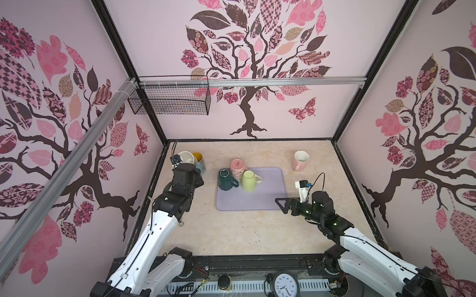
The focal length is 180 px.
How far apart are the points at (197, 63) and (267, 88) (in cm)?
38.6
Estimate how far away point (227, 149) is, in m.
1.201
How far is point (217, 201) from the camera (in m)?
0.953
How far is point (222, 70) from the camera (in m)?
0.916
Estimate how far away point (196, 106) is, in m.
0.866
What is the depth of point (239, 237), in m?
0.841
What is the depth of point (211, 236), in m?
0.847
